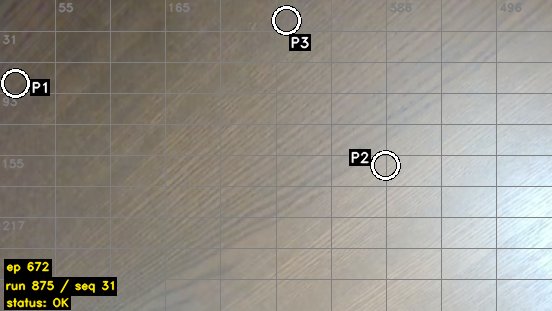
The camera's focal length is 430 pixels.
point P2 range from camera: 24.6 centimetres
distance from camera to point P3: 23.1 centimetres
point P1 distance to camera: 25.6 centimetres
